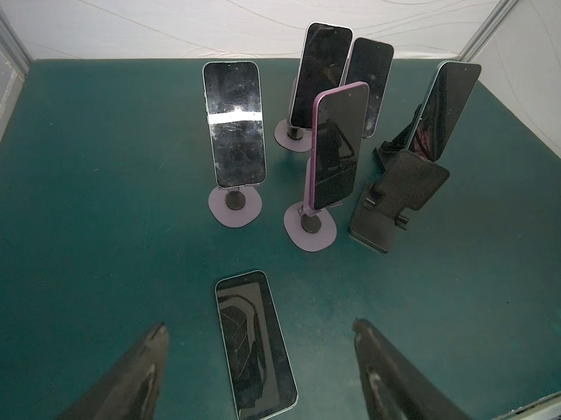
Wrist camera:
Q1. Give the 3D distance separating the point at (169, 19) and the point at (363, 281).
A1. 620 millimetres.

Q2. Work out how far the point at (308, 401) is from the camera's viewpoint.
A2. 280 millimetres.

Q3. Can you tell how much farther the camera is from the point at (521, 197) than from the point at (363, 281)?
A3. 149 millimetres.

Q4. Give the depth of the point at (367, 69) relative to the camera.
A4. 405 millimetres.

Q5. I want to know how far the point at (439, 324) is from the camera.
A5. 355 millimetres.

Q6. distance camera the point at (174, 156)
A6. 401 millimetres.

